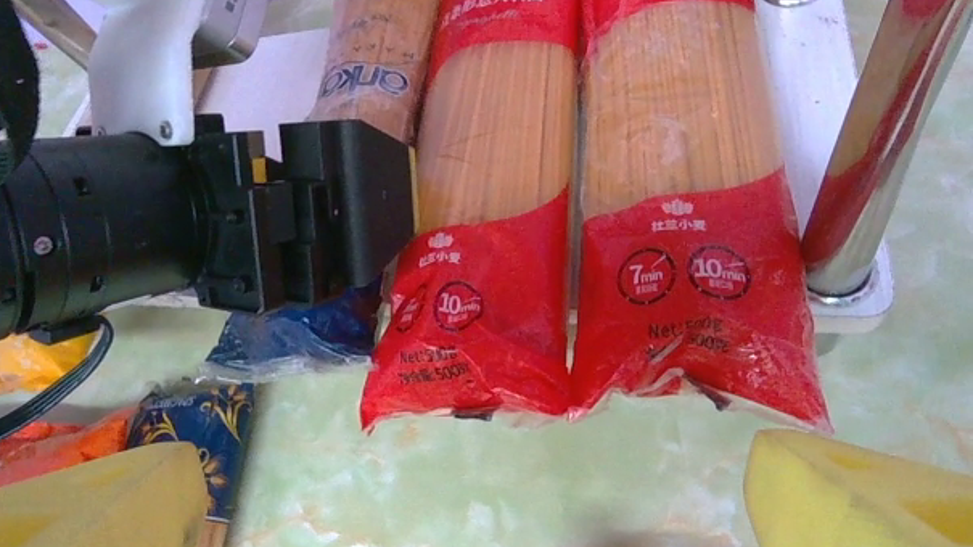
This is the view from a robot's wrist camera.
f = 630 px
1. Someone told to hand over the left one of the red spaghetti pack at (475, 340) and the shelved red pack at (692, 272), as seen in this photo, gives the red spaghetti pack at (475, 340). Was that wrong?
no
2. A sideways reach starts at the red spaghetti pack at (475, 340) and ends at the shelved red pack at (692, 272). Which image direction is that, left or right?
right
